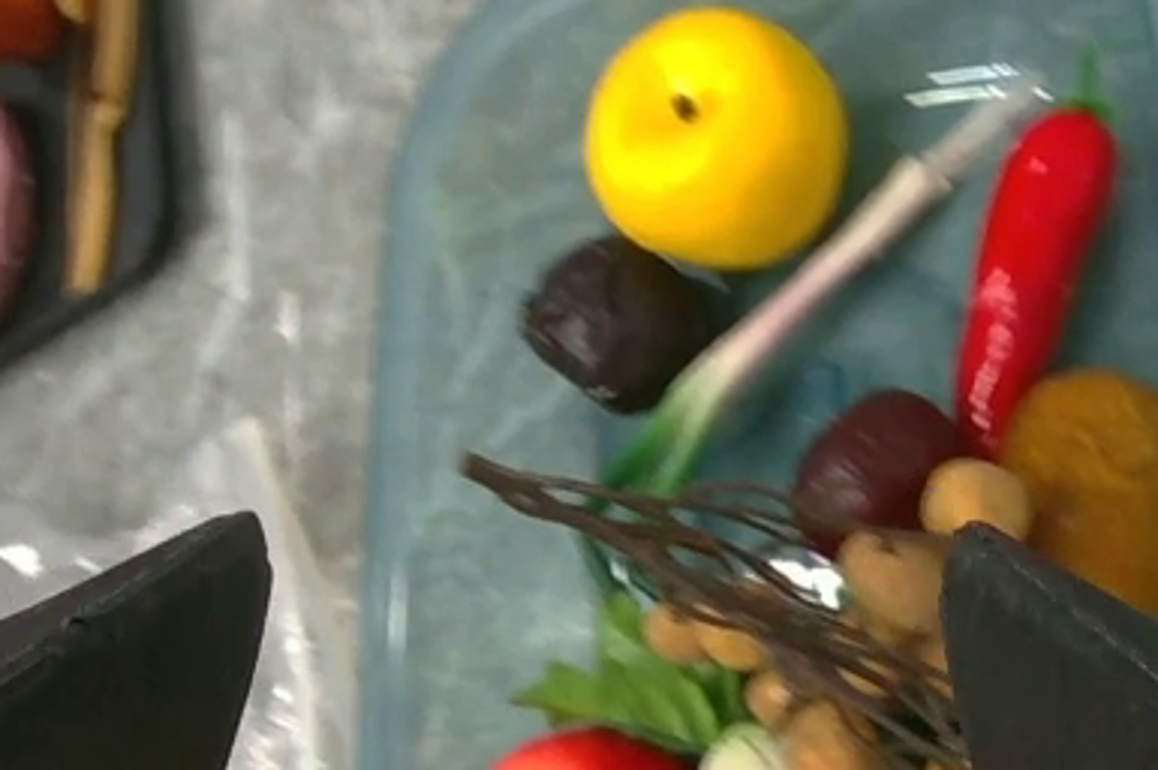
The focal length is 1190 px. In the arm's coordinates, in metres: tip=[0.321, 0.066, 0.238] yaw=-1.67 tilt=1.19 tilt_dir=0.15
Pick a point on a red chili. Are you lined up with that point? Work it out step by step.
Red chili: at (1057, 175)
Going straight down, the gripper lands at: (1054, 633)
Gap right in the picture ≈ 0.020 m
Gap up in the picture ≈ 0.122 m
Picture right, in the arm's axes = (cos(yaw), sin(yaw)) = (cos(-1.67), sin(-1.67)) = (-0.099, -0.995)
Picture up, in the arm's axes = (-sin(yaw), cos(yaw)) = (0.995, -0.099)
Move = gap right · picture right + gap up · picture up = 0.020 · (-0.099, -0.995) + 0.122 · (0.995, -0.099) = (0.119, -0.032) m
Goal = tip + move = (0.321, 0.066) + (0.119, -0.032) = (0.440, 0.034) m
Length of the move = √(0.119² + (-0.032)²) = 0.123 m
Lined up (within 0.02 m)? 0.123 ≥ 0.02, so no
